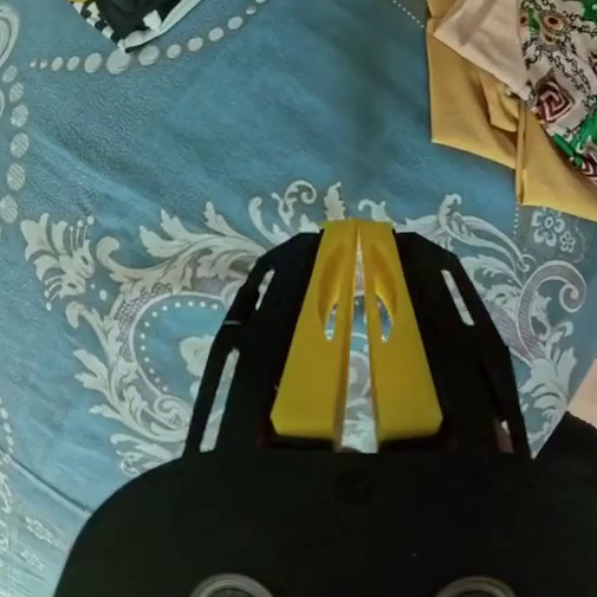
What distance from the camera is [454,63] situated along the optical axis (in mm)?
205

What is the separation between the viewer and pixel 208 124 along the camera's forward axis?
22.1cm

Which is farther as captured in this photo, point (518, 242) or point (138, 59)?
point (518, 242)

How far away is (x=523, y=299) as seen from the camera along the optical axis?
271 mm

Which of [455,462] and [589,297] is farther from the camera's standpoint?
[589,297]

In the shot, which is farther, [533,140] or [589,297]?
[589,297]

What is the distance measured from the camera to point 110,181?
0.739 ft

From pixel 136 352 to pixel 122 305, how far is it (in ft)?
0.13

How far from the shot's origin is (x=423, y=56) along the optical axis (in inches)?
8.44

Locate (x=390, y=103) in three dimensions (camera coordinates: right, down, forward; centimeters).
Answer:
(7.0, -15.3, 22.4)

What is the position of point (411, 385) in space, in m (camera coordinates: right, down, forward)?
(0.025, 0.020, 0.071)

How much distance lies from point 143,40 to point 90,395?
29.1 cm

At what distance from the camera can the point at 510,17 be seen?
0.579 ft

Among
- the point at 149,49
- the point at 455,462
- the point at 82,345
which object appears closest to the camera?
the point at 455,462

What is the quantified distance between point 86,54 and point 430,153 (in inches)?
11.98

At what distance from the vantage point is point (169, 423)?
0.27m

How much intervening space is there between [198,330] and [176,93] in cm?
18.0

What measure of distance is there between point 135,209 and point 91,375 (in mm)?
144

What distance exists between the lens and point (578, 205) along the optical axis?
9.02 inches

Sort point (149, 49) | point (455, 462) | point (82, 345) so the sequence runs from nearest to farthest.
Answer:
point (455, 462), point (149, 49), point (82, 345)

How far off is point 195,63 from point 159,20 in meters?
0.05

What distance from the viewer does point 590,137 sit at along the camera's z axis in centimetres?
20.0

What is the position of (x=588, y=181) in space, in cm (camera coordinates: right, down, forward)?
(27.2, -10.1, 22.0)
